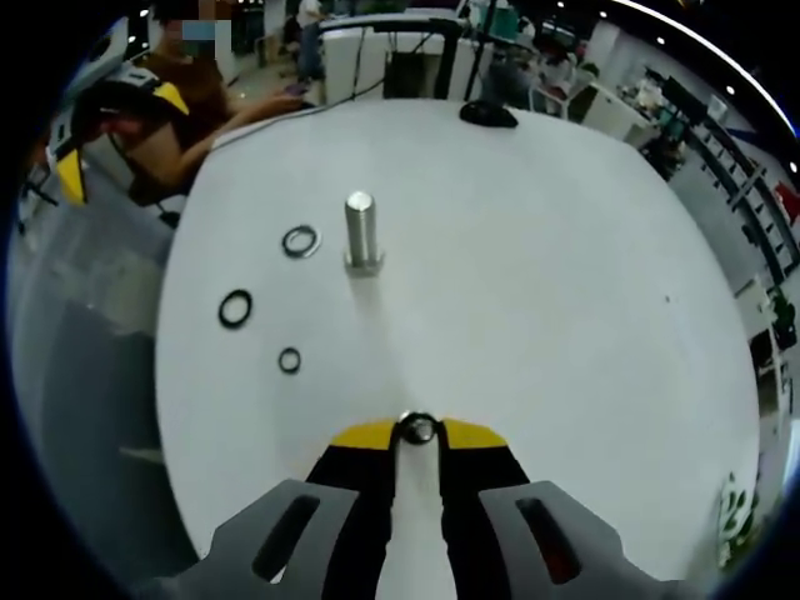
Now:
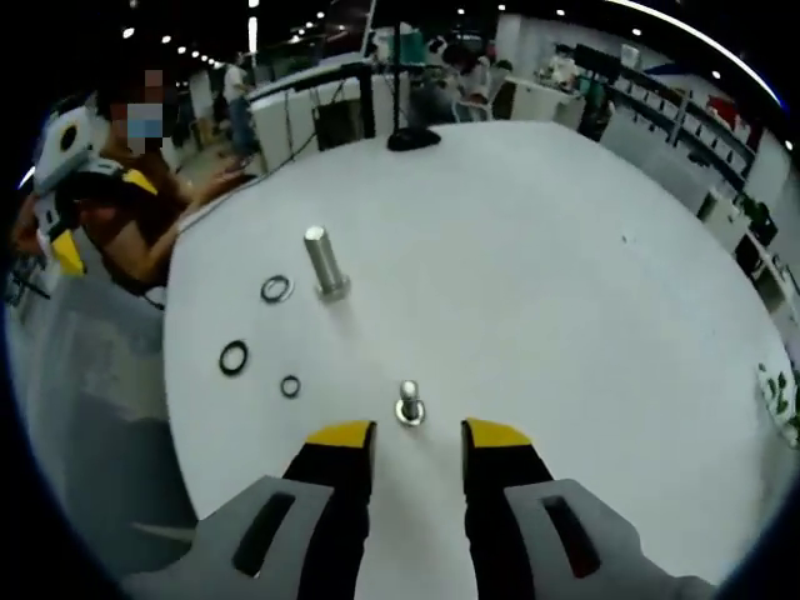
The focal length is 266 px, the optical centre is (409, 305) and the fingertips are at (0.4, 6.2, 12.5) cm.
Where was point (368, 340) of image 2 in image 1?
[386, 328]
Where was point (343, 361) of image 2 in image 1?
[354, 349]
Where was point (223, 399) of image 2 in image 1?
[215, 353]
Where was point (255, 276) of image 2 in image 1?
[280, 221]
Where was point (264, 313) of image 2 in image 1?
[281, 266]
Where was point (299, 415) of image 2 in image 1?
[294, 396]
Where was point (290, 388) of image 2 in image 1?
[289, 363]
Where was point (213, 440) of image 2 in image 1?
[196, 394]
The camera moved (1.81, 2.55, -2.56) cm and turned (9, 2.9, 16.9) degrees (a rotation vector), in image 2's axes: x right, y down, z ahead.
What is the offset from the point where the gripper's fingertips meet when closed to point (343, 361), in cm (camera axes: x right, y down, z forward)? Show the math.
In image 1: (354, 349)
Lens distortion: small
Without the rotation = (354, 349) rotated by (-9, -2.9, -16.9) degrees = (360, 411)
Shift in y = 411 − 361 = 50 px
Pixels from centre = 411 − 305 = 106 px
Depth = (focal length × move down − pixels from centre × move ahead) ÷ shift = (266 × 2.55 − 106 × (-2.56)) ÷ 50 = (678.3 − (-271.36)) ÷ 50 = 949.66 ÷ 50 = 19.0 cm
Right of the camera ≈ -4.9 cm
Down from the camera ≈ 4.2 cm
From the fingertips = (right, down, depth) − fingertips = (-4.9, 4.2, 19.0) − (0.4, 6.2, 12.5) = (-5.3, -2.0, 6.5) cm
Between the fingers? no
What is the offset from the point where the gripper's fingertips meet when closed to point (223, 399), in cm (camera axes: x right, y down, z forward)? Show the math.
In image 1: (215, 353)
Lens distortion: large, but it mostly cancels out here
Without the rotation = (215, 353) rotated by (-9, -2.9, -16.9) degrees = (212, 463)
Shift in y = 463 − 399 = 64 px
Pixels from centre = 463 − 305 = 158 px
Depth = (focal length × move down − pixels from centre × move ahead) ÷ shift = (266 × 2.55 − 158 × (-2.56)) ÷ 64 = (678.3 − (-404.48)) ÷ 64 = 1082.78 ÷ 64 = 16.9 cm
Right of the camera ≈ -15.3 cm
Down from the camera ≈ 7.7 cm
From the fingertips = (right, down, depth) − fingertips = (-15.3, 7.7, 16.9) − (0.4, 6.2, 12.5) = (-15.7, 1.5, 4.4) cm
Between the fingers? no
